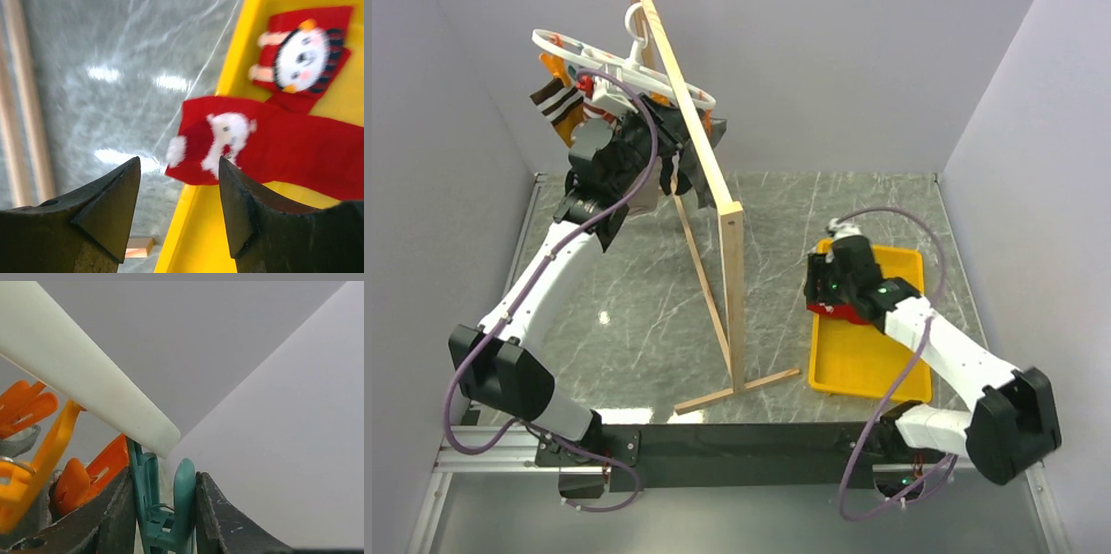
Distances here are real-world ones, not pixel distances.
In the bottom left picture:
> Tell me the distance between the spot at pixel (291,338) and the spot at pixel (315,505).
roughly 14.3 inches
> I need to know which of the teal clip at (162,526) and the spot at pixel (193,432) is farther from the camera.
the spot at pixel (193,432)
> Give me the direct distance from the teal clip at (162,526) to the spot at pixel (193,432).
roughly 32.1 inches
> In terms of distance to the camera, which is greater: the spot at pixel (291,338) or the spot at pixel (268,284)?
the spot at pixel (291,338)
> Is the gap between the camera and the spot at pixel (49,317) smaller than 4 inches? Yes or no?
yes
> Which one is closer up, the spot at pixel (315,505) or the spot at pixel (205,313)?
the spot at pixel (205,313)
> What distance separates the spot at pixel (237,312) from the camera?
roughly 26.2 inches
